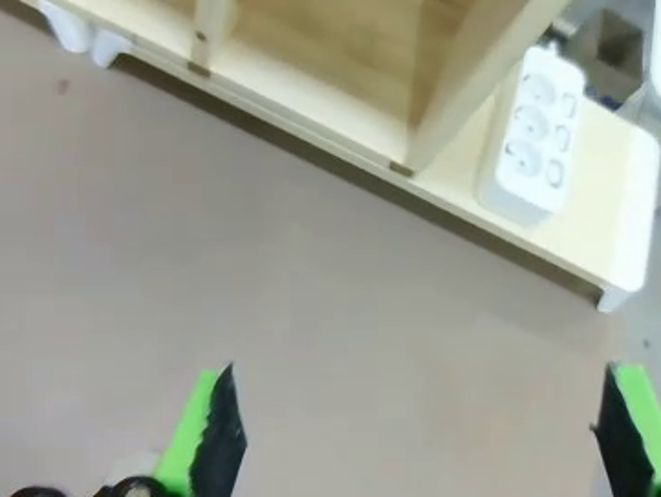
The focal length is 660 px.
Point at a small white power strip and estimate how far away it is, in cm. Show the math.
Position in the image: (526, 164)
Edge pixels: (489, 128), (573, 144)
Apparent span = √((573 − 489)² + (144 − 128)²) = 86 px
True span ≈ 8.0 cm
Depth = focal length × true span ÷ apparent span = 660 × 8.0 ÷ 86 = 61.4 cm
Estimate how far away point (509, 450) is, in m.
0.553
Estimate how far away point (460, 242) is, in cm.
61.9
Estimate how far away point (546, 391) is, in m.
0.589
